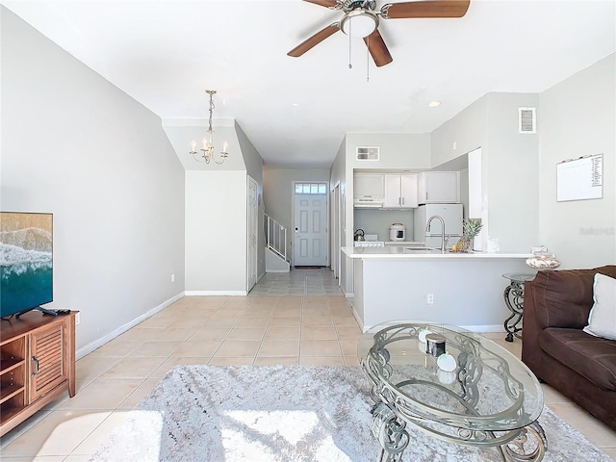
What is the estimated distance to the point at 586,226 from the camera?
106 inches

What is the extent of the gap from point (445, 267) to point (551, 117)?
2.01m

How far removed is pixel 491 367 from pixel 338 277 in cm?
469

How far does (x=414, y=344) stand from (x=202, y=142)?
4.05 meters

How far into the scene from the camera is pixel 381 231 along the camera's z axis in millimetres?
6090

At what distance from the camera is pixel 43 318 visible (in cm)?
190

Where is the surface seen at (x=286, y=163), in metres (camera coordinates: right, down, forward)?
(-0.57, -1.79, 7.29)

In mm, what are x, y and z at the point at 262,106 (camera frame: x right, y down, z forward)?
(-600, -1636, 3637)

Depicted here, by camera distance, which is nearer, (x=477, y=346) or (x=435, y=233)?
(x=477, y=346)

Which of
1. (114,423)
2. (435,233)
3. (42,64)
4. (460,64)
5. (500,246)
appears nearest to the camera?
(114,423)

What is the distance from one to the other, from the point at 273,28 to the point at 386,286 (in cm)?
277

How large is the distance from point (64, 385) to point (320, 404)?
1804 millimetres

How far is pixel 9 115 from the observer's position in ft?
6.51

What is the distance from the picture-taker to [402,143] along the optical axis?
4.75 meters

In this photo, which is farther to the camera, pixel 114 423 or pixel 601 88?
pixel 601 88

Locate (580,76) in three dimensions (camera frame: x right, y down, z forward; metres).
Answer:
(2.69, -1.52, 2.73)

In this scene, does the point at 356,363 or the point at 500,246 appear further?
the point at 500,246

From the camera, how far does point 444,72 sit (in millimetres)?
2797

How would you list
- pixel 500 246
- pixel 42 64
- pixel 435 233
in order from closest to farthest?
pixel 42 64, pixel 500 246, pixel 435 233

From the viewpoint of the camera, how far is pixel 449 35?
2.22m

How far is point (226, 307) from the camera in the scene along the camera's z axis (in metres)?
4.31

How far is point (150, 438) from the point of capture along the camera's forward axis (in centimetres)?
163

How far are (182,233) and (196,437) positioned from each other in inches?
149
